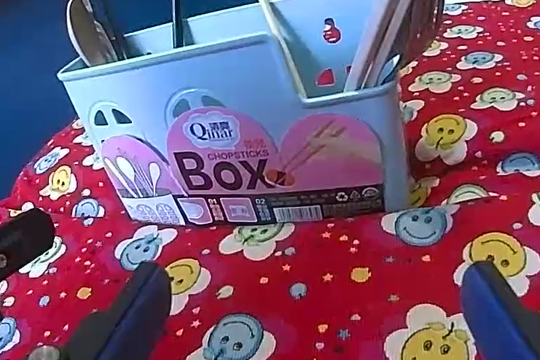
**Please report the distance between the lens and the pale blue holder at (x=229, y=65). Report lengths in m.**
0.20

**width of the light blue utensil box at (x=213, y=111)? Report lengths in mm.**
126

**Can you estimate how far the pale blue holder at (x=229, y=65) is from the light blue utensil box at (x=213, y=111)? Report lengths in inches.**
1

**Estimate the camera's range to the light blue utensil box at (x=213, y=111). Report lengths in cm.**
21

